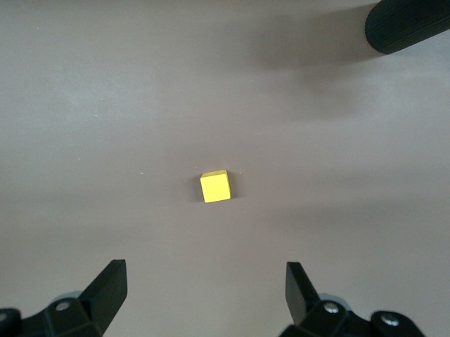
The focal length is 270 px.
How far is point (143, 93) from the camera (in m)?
0.53
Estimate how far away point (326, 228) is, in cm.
57.6
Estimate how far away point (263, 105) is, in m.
0.53
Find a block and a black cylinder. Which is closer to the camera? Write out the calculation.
Block: at (215, 186), depth ≈ 51.0 cm
Black cylinder: at (408, 24), depth ≈ 39.8 cm
Depths: 39.8 < 51.0
Answer: black cylinder
